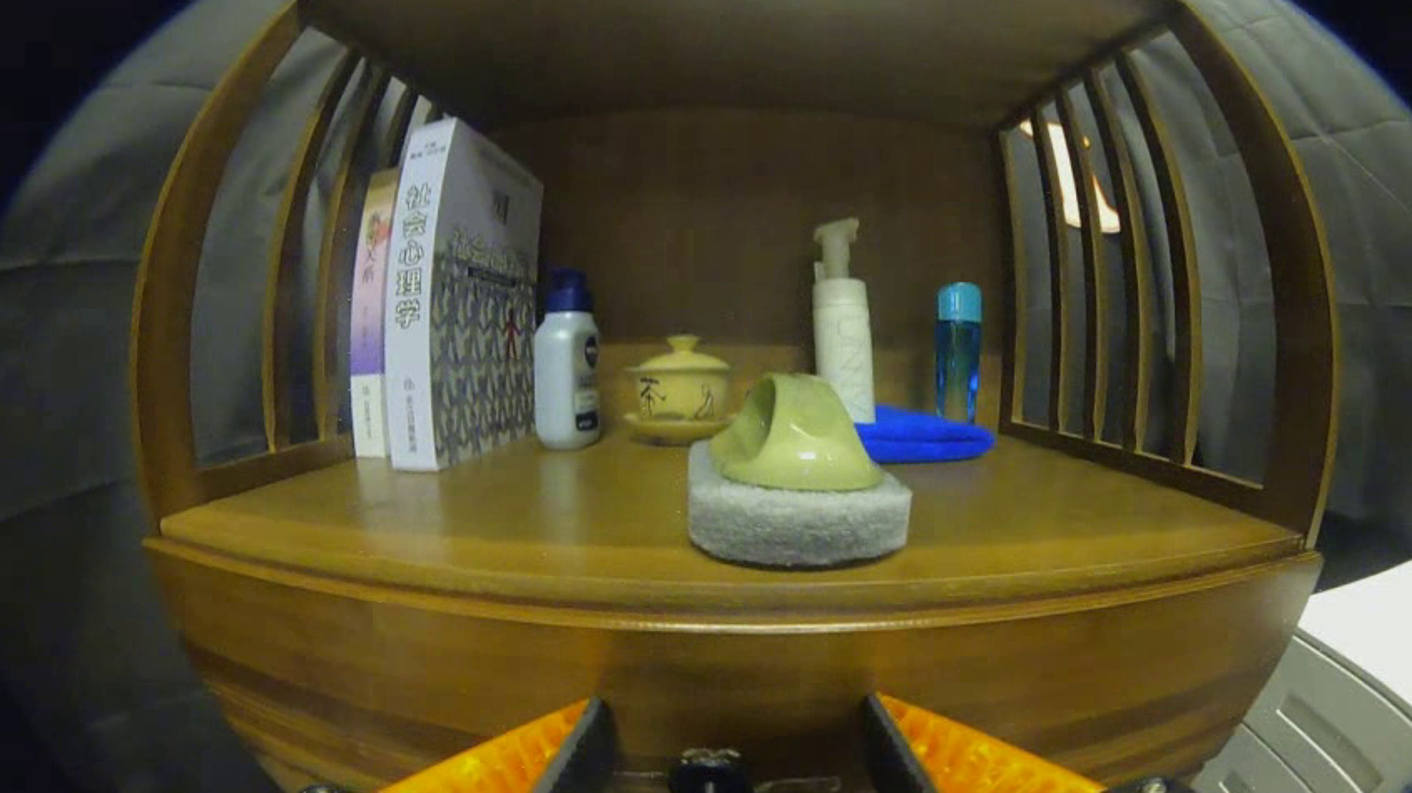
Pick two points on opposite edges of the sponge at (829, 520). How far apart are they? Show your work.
Physical size ≈ 7.0 cm
Endpoints: (689, 496), (906, 534)
Size in the image = √((906 − 689)² + (534 − 496)²) = 220 px
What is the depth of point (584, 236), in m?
0.44
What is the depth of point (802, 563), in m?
0.16
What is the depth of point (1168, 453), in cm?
25.0
